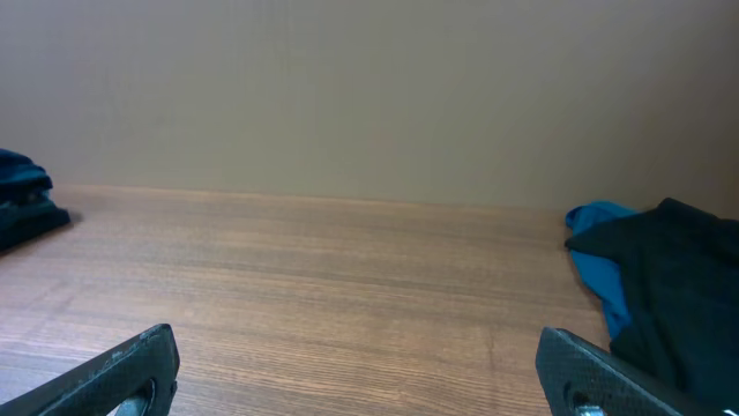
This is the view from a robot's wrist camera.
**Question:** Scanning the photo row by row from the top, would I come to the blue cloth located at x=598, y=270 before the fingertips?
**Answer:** Yes.

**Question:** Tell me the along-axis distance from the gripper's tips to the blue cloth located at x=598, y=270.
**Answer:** 28.9cm ahead.

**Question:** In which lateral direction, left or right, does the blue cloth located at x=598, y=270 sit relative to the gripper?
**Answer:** Going by the photo, right.

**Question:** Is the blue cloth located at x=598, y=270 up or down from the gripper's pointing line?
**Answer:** Go down.

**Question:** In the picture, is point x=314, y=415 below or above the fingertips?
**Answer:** Point x=314, y=415 appears below the fingertips in the picture.

